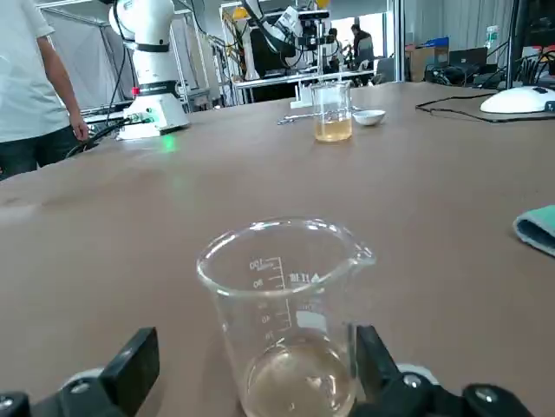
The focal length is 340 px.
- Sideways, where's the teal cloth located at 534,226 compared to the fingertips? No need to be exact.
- Right by 19 cm
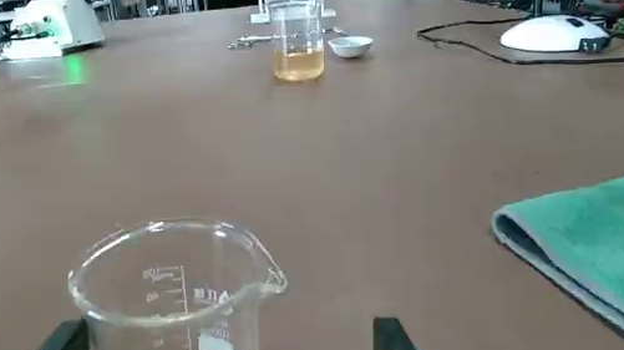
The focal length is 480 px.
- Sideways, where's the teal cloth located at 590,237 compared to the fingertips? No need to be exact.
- Right by 17 cm
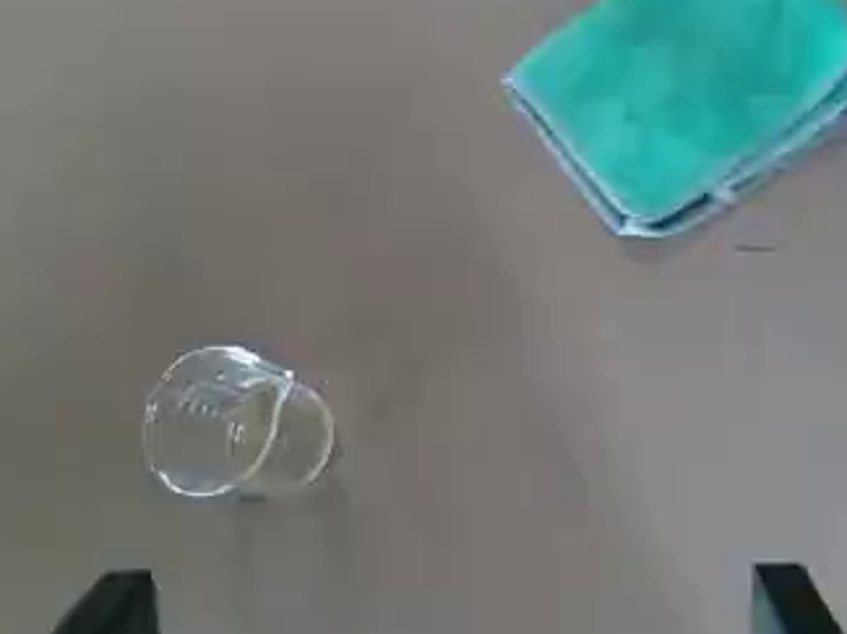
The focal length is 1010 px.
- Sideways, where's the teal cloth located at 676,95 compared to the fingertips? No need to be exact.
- Right by 8 cm
